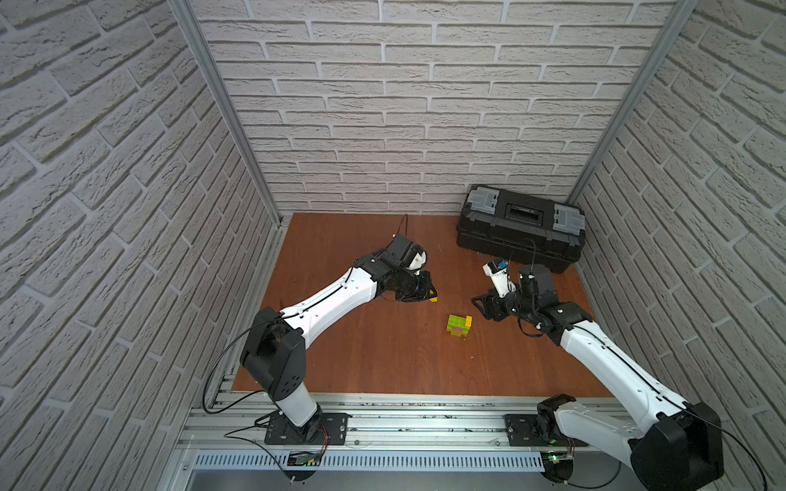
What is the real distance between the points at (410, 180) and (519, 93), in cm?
45.3
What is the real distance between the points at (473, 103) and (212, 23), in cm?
72.3
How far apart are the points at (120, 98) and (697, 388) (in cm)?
136.2
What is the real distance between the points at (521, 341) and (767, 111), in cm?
71.8
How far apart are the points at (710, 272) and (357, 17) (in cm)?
100.7
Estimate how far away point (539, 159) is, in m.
1.060
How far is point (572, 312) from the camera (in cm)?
57.7
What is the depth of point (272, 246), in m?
1.187
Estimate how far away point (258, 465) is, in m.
0.710
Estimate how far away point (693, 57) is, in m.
0.695
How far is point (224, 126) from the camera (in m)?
0.909
